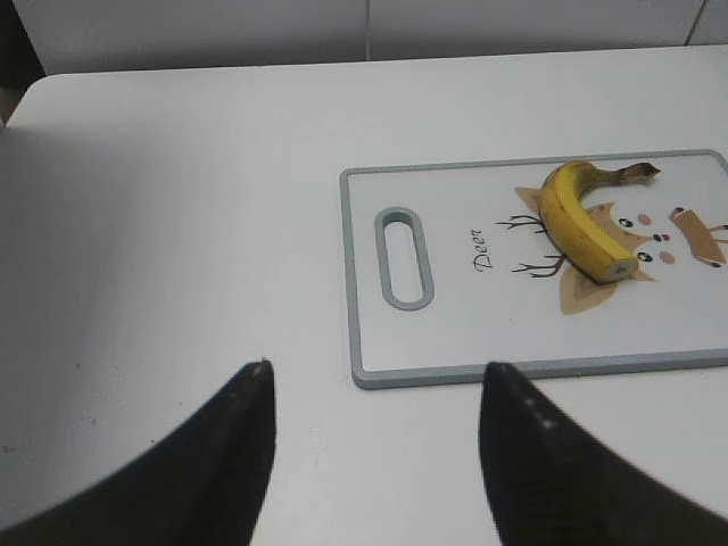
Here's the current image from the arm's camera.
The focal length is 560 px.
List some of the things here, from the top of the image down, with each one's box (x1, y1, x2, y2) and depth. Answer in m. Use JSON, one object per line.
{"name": "white cutting board", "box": [341, 150, 728, 388], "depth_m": 0.435}
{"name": "yellow banana", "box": [538, 162, 660, 283], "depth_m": 0.452}

